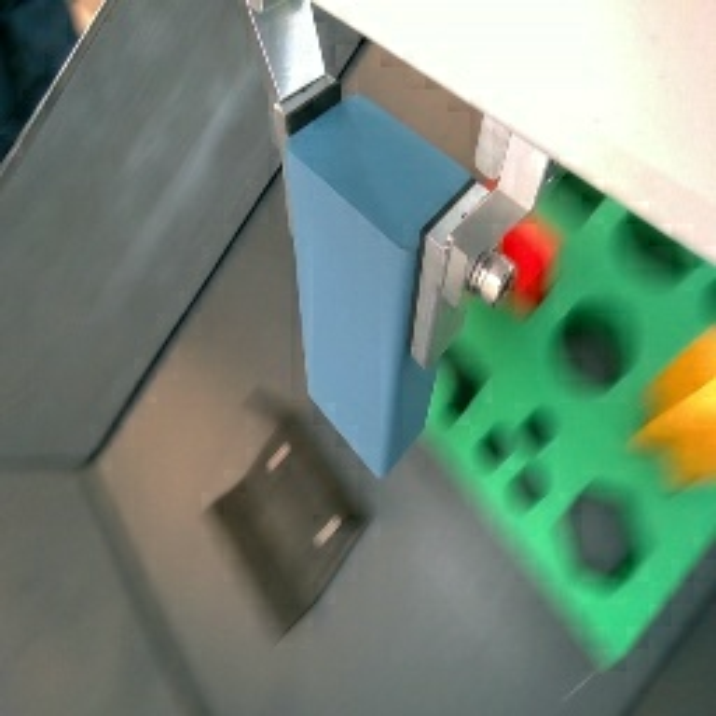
nearer of point 96,356 and point 569,655: Point 569,655
depth to point 655,468: 0.29 m
camera range to point 364,328: 0.14 m
distance from point 415,275 to point 183,563: 0.44 m
point 183,563 distance to camera: 0.47 m
